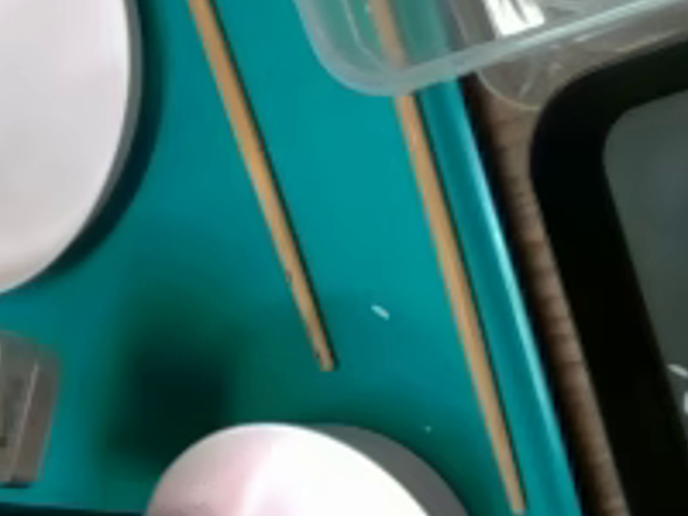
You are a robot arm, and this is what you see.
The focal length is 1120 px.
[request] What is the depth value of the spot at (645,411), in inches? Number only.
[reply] 13.3
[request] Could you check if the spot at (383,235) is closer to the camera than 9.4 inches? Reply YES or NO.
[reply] NO.
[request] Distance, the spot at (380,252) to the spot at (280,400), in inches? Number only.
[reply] 2.6
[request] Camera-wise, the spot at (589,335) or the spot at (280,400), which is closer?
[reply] spot at (589,335)
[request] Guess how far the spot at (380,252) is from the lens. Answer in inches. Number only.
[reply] 14.8
